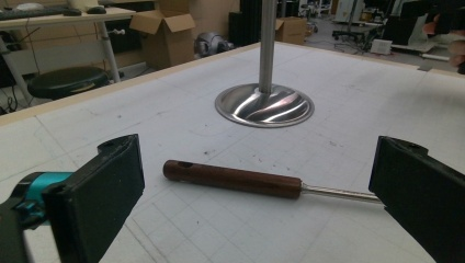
Report the longest visible dimension of the brown wooden handle at pixel <283, 186>.
A. 125 mm
B. 68 mm
A.
Let me know whether the brown wooden handle at pixel <283, 186> exceeds 30 mm in width.
A. Yes
B. No
B.
How far is the shiny shaft at pixel <328, 192> from where the picture was taken?
A. 370 mm
B. 113 mm
C. 205 mm
C.
depth from camera for the brown wooden handle at pixel <283, 186>
A. 20 mm
B. 203 mm
C. 43 mm
D. 93 mm
B.
